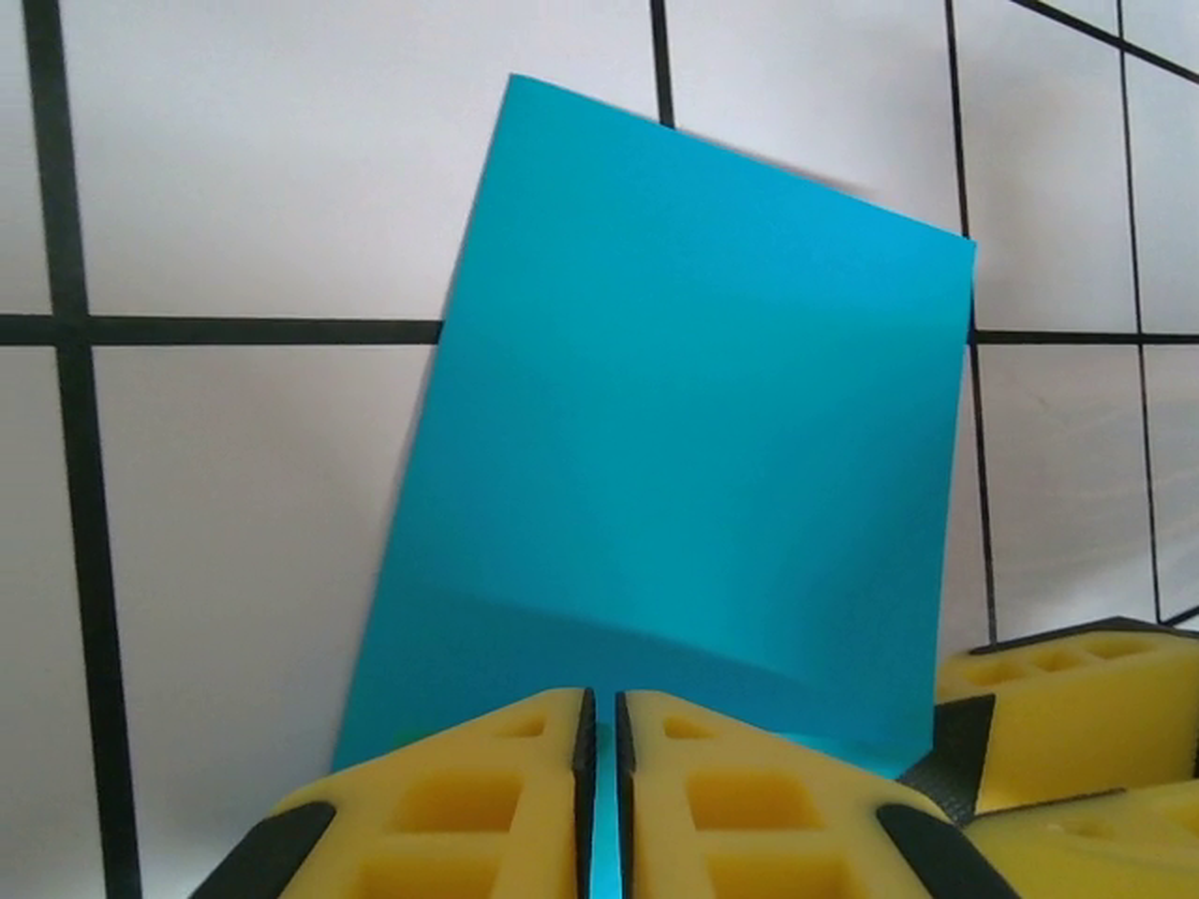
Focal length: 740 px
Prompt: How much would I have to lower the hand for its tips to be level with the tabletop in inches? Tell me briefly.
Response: I'd estimate 1.4 inches.

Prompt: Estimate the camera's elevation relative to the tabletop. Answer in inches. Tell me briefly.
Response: It's 4.5 inches up.

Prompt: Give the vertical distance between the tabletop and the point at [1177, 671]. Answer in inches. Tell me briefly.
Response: Its height is 2.3 inches.

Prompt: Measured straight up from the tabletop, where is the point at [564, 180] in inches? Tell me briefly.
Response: It's 0.0 inches up.

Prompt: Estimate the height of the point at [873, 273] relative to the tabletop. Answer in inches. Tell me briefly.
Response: Its height is 0.9 inches.

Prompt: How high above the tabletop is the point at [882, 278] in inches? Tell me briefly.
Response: It's 0.9 inches up.

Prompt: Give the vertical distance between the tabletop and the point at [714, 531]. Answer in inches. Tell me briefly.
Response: It's 0.6 inches up.

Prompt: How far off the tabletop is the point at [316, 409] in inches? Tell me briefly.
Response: It's 0.0 inches up.

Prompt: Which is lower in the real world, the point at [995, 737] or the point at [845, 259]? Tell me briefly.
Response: It's the point at [845, 259].

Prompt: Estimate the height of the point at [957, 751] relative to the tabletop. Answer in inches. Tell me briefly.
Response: Its height is 1.5 inches.

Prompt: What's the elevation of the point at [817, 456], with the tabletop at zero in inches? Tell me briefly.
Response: Its height is 0.8 inches.

